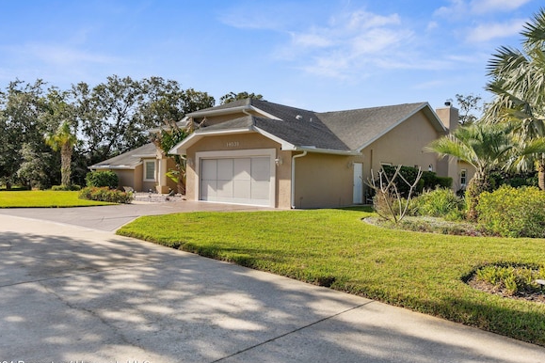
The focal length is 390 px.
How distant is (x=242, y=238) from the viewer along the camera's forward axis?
344 inches

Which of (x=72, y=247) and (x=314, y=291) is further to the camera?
(x=72, y=247)

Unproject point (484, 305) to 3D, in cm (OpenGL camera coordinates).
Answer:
(239, -140, -441)

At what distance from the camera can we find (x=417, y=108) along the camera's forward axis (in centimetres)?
2232

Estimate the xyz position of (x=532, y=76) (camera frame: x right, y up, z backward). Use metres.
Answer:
(8.94, 3.61, -13.41)

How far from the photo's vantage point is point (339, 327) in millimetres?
4054

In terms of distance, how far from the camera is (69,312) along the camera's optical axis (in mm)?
4332

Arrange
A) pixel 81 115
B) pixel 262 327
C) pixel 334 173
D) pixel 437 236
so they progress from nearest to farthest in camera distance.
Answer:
pixel 262 327 → pixel 437 236 → pixel 334 173 → pixel 81 115

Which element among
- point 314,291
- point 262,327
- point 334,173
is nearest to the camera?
point 262,327

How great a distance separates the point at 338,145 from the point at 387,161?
4080mm

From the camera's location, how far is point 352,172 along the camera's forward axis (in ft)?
62.9

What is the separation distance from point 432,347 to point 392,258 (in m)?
3.26

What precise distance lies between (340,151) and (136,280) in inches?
519

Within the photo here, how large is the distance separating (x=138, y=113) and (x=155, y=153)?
1802 cm

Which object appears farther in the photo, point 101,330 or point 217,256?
point 217,256

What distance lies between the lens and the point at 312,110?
28238 millimetres

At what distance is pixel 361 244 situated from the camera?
7.99 meters

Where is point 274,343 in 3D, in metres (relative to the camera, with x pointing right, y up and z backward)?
(0.02, -1.50, -3.64)

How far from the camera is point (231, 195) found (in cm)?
1874

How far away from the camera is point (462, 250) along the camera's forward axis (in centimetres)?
744

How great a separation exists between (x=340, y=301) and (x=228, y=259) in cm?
260

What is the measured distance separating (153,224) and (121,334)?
23.9 ft

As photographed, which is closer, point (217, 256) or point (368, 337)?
point (368, 337)
